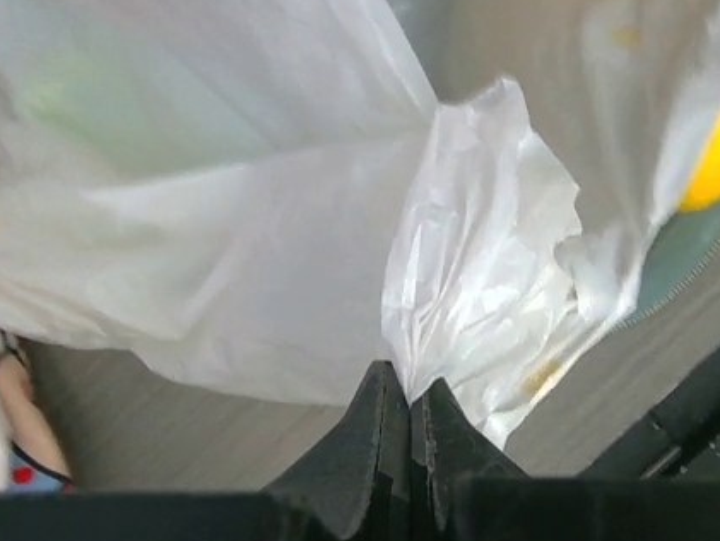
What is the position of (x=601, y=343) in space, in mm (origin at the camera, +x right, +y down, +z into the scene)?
(137, 41, 369)

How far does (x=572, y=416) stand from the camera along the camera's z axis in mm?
375

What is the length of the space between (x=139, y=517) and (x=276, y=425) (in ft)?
1.149

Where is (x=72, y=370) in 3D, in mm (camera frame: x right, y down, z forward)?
(-153, 54, 371)

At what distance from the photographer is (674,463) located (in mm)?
383

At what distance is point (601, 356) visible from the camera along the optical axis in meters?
0.371

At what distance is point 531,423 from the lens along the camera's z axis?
0.375 metres

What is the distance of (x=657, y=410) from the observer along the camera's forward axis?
0.382 m

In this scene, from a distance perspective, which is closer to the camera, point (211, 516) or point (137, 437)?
point (211, 516)

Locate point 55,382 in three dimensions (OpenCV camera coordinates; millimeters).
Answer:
(-162, 60, 372)

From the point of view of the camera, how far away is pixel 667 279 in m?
0.351

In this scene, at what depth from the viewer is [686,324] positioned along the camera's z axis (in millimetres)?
371

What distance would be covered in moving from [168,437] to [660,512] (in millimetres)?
371

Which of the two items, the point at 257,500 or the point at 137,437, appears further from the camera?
the point at 137,437

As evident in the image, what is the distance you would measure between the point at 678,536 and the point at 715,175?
311 millimetres

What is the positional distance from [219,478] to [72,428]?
0.272 ft

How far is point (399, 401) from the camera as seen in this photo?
12.0 centimetres

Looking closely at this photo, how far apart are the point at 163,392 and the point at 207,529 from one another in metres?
0.357

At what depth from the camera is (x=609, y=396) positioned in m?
0.374

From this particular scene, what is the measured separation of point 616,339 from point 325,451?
1.027 feet
